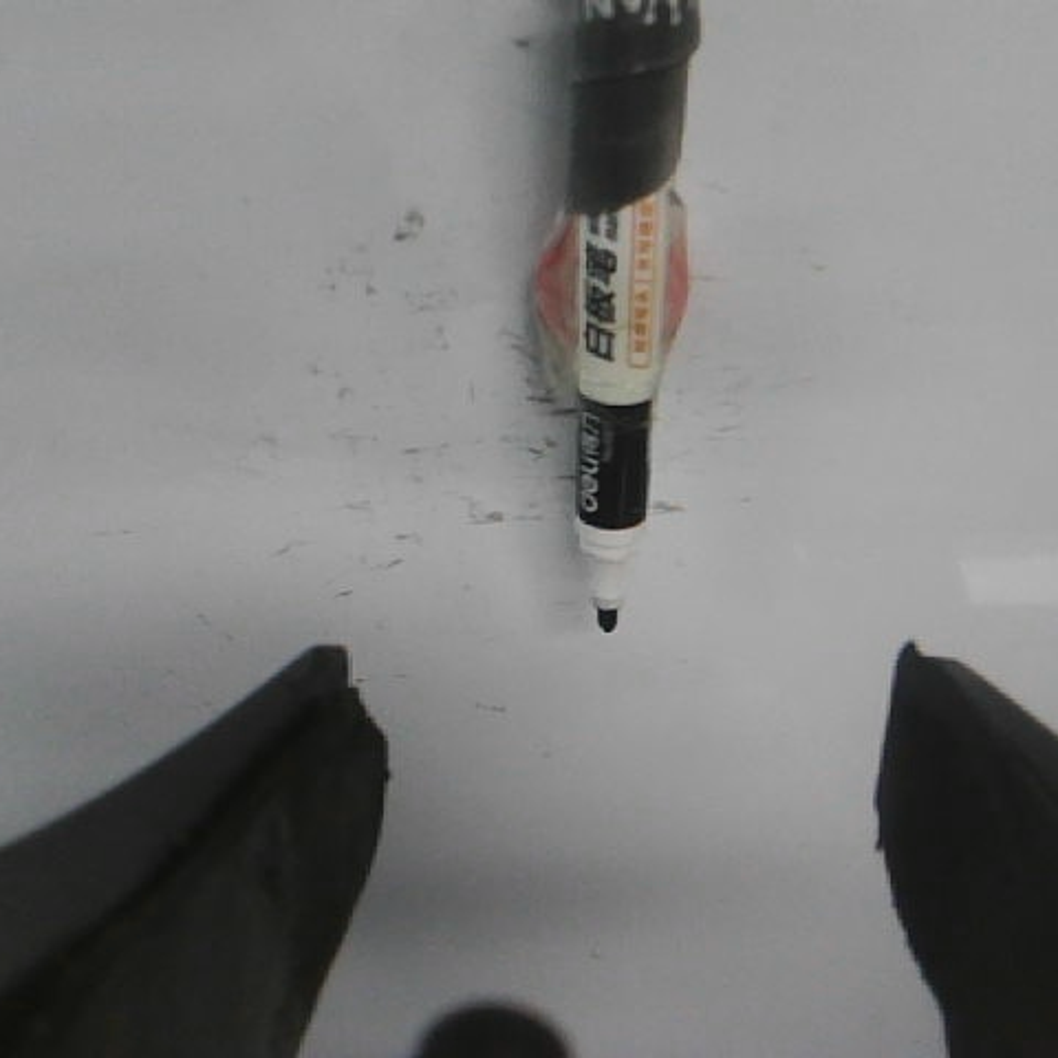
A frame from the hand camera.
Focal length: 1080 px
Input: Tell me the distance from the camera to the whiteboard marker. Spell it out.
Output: Nineteen centimetres
